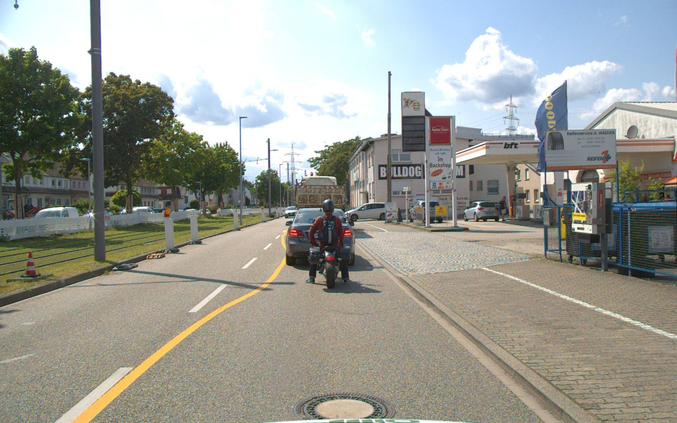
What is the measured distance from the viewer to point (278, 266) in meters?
14.9

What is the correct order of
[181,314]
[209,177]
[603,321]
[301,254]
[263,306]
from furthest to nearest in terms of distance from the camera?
[209,177], [301,254], [263,306], [181,314], [603,321]

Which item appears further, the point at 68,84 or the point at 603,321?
the point at 68,84

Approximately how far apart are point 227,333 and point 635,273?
27.7ft

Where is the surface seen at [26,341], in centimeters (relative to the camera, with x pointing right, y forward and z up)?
(-384, 688, -153)

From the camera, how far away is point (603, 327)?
6.81 meters

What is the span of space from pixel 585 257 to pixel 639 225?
61.7 inches

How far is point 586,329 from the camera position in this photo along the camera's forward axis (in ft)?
22.1

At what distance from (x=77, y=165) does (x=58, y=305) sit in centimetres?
3934

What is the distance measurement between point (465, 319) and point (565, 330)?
4.26 ft

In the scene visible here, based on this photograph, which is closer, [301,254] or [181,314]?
[181,314]

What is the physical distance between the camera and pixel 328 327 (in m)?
7.29

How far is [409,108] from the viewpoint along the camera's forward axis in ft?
105

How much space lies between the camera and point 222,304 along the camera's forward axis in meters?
9.04

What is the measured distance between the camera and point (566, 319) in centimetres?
737

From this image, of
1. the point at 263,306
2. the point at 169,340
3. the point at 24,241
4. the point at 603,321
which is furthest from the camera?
the point at 24,241

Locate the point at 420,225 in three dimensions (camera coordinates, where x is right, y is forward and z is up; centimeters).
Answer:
(470, 3502, -100)

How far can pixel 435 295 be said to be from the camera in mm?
9570

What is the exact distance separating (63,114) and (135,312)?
24840 mm

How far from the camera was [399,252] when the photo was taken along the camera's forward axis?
18.1 metres

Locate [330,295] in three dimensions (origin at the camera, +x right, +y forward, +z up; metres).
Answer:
(-0.24, 10.08, -1.47)

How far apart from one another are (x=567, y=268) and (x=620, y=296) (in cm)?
386
